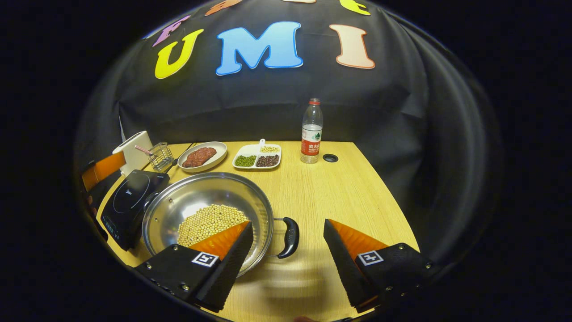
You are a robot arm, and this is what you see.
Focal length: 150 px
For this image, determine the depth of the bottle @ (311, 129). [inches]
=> The bottle @ (311, 129) has a depth from the camera of 15.7 in.
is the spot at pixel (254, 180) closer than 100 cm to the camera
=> Yep
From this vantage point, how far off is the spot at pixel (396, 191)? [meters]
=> The spot at pixel (396, 191) sits 0.590 m from the camera.
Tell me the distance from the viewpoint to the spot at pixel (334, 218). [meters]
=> The estimated depth of the spot at pixel (334, 218) from the camera is 0.277 m.
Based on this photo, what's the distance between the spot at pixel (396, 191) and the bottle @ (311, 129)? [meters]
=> The distance separating the spot at pixel (396, 191) and the bottle @ (311, 129) is roughly 0.615 m.
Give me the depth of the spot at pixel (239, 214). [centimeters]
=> The range from the camera to the spot at pixel (239, 214) is 26.9 cm.
